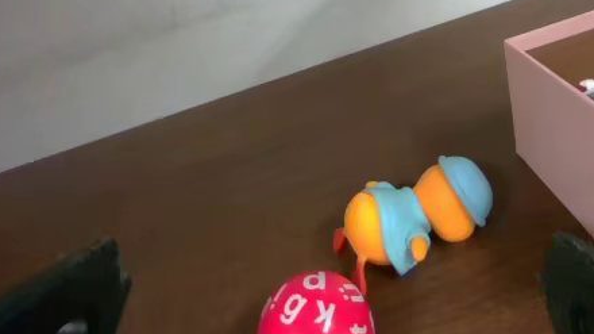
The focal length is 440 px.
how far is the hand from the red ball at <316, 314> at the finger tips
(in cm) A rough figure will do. 14
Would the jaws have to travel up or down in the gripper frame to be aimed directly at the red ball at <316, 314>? down
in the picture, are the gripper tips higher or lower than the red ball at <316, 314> higher
